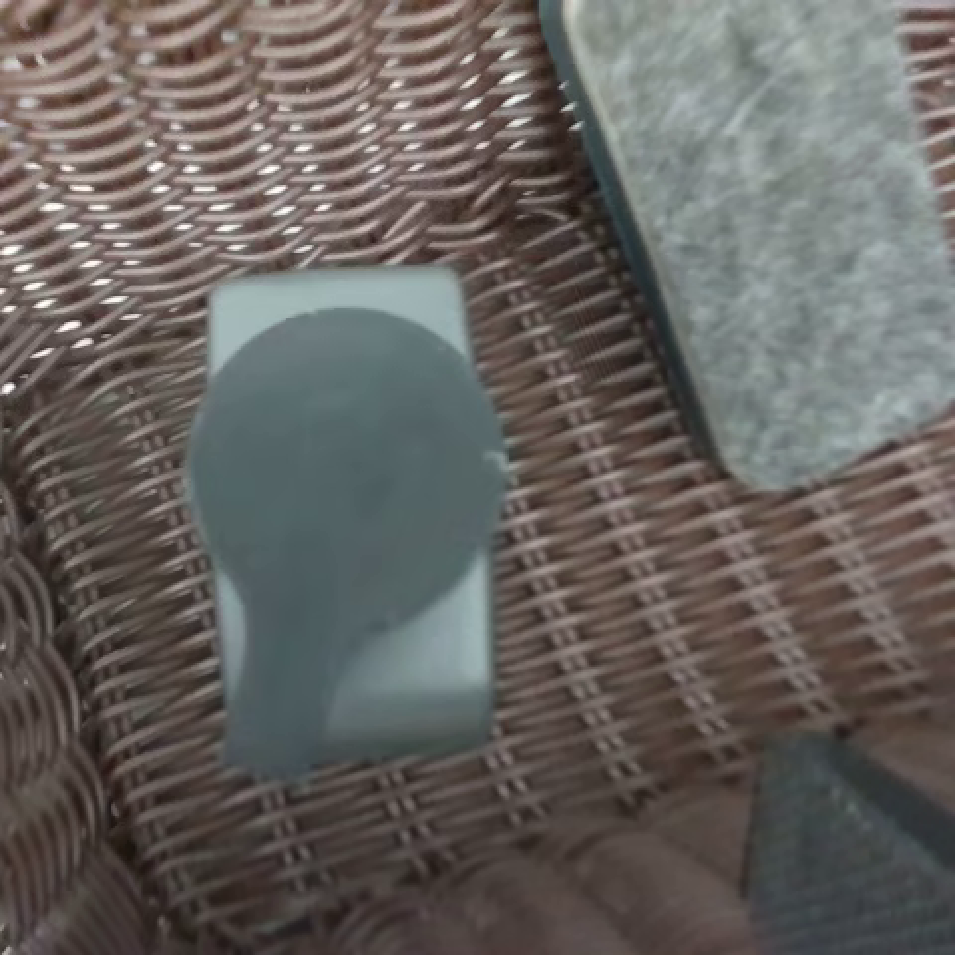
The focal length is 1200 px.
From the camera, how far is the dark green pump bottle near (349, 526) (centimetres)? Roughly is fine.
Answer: 12 cm
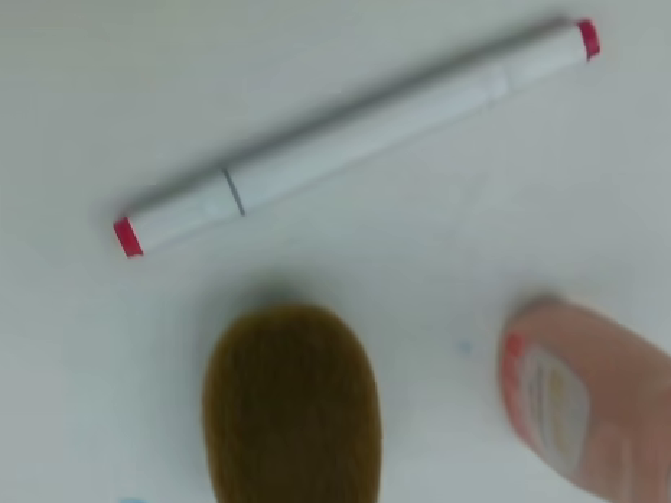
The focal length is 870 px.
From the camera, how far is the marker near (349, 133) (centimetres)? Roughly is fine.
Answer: 26 cm
